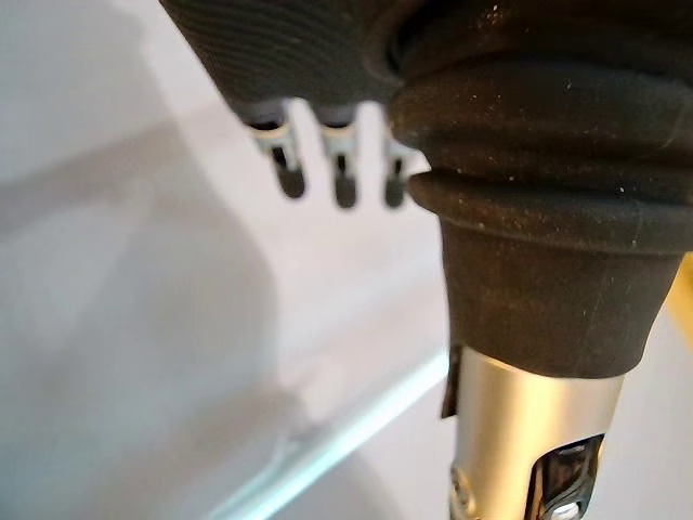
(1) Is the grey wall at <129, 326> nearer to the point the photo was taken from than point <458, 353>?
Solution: Nope
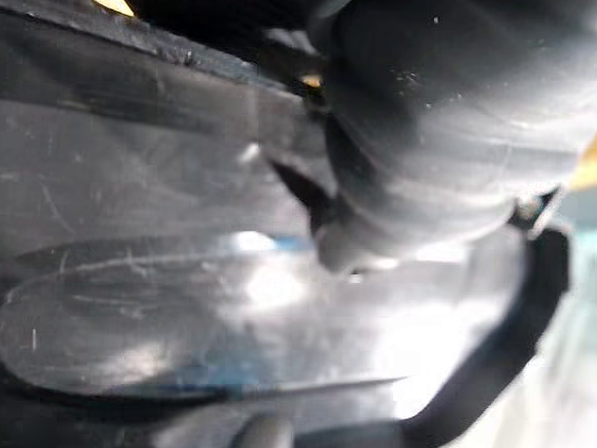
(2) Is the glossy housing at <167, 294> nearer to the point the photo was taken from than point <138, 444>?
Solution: Nope
